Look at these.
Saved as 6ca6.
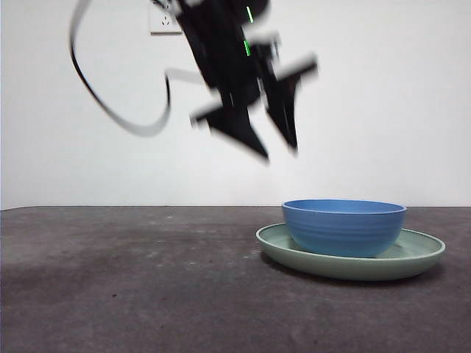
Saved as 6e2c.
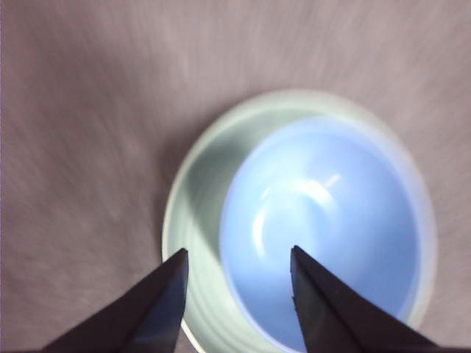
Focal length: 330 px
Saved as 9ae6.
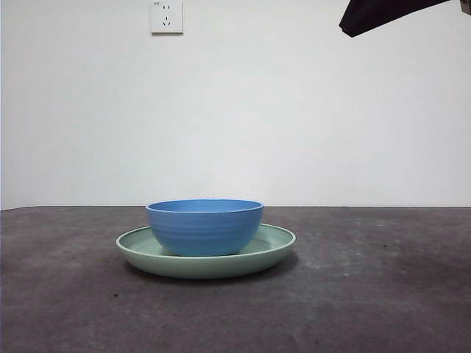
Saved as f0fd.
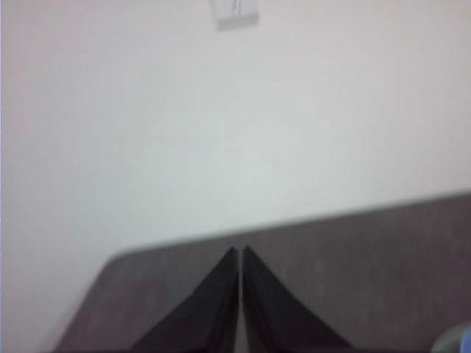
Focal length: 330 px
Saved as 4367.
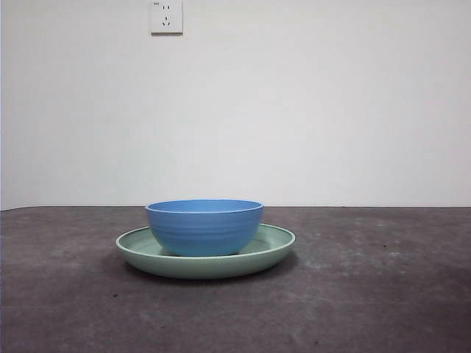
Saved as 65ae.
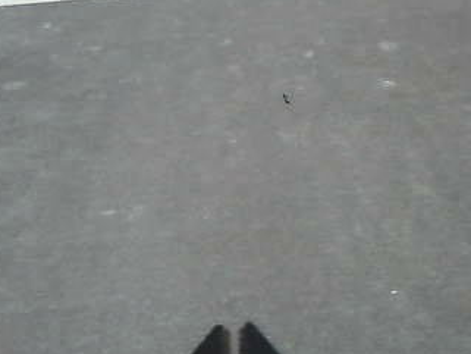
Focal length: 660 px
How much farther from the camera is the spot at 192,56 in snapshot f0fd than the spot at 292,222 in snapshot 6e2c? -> 40 centimeters.
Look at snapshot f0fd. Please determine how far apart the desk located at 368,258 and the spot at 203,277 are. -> 31 centimeters.
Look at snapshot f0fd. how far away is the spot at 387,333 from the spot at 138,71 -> 61 centimeters.
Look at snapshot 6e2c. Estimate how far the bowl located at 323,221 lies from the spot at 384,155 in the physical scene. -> 7 centimeters.
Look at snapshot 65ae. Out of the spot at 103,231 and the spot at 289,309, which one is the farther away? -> The spot at 103,231.
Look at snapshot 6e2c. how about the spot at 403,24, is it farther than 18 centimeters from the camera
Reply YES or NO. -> YES.
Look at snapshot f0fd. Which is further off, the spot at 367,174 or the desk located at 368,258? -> The spot at 367,174.
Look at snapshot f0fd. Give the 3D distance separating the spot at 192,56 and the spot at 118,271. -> 48 centimeters.
